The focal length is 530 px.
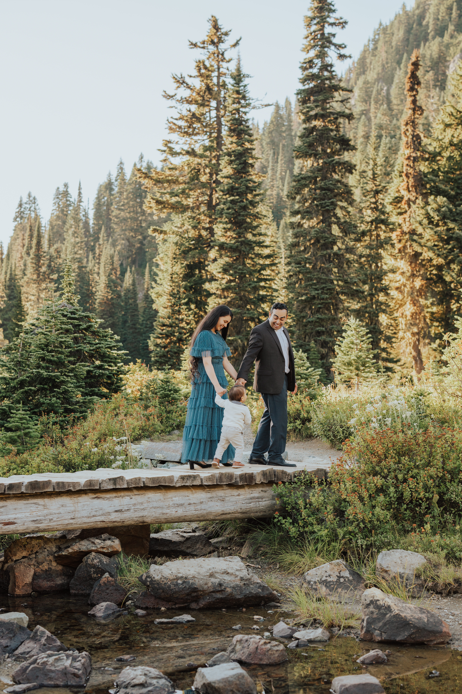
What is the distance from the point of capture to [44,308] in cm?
1310

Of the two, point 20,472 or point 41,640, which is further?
point 20,472

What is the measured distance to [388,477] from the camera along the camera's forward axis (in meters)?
5.55

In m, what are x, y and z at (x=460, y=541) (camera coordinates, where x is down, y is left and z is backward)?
(1.87, -2.21, -5.11)

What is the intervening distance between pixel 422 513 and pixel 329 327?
15944mm

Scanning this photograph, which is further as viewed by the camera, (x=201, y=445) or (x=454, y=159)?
(x=454, y=159)

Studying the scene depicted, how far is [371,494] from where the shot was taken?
5664 mm

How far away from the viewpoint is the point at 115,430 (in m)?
10.5

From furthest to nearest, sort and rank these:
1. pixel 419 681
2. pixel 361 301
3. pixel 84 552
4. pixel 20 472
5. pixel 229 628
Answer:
pixel 361 301 > pixel 20 472 > pixel 84 552 > pixel 229 628 > pixel 419 681

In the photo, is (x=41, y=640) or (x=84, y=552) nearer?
(x=41, y=640)

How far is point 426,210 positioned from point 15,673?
2353 centimetres

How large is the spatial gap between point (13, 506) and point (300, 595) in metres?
2.86

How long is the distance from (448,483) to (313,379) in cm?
900

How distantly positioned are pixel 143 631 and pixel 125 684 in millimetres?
1130

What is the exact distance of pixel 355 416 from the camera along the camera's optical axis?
346 inches

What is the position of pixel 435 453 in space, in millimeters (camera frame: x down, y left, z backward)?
(1144, -2209, -5730)

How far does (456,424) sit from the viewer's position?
6.72m

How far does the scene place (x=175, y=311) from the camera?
27.8m

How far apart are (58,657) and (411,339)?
2237cm

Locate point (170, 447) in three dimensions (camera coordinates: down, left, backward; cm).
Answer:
(200, 119, -1057)

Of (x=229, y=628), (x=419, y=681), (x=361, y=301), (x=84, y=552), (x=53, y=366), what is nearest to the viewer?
(x=419, y=681)

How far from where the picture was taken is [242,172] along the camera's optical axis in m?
22.0

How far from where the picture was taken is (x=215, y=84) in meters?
26.4
